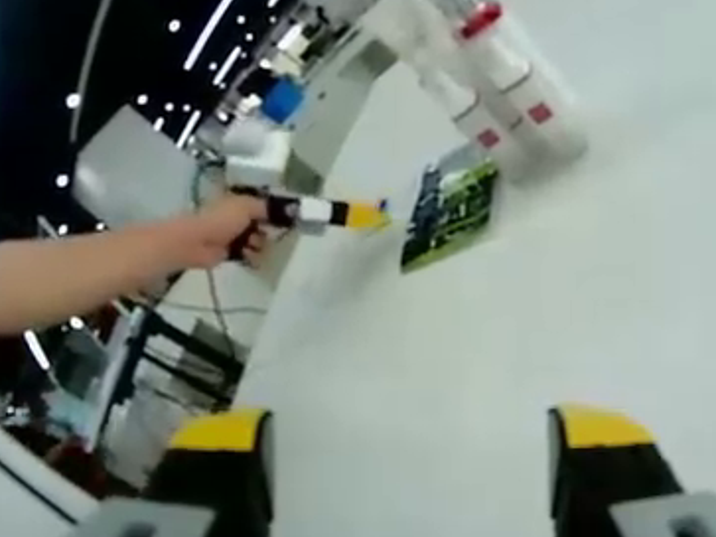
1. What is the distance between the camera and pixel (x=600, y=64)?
Around 12.0 inches.
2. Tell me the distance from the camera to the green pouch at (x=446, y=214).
It's 15.3 inches away.
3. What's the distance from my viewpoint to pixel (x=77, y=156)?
Around 150.3 inches.
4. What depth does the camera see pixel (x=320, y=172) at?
Looks like 125.9 inches.
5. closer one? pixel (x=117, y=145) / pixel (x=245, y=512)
Pixel (x=245, y=512) is closer.
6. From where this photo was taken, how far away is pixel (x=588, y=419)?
Close to 3.6 inches.
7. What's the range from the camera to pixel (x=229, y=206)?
Roughly 15.6 inches.
